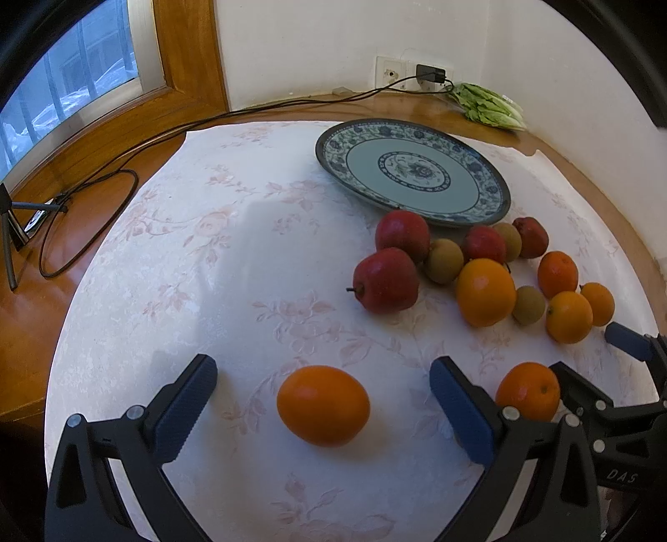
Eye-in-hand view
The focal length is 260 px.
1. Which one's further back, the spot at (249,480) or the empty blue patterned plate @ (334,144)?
the empty blue patterned plate @ (334,144)
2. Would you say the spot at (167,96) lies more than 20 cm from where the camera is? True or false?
true
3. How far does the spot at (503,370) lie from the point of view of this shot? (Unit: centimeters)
approx. 10.7 cm
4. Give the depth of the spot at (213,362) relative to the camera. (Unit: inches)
approx. 4.1 in
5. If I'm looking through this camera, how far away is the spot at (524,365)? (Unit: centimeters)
approx. 8.7 cm
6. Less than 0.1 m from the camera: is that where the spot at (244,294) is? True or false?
false
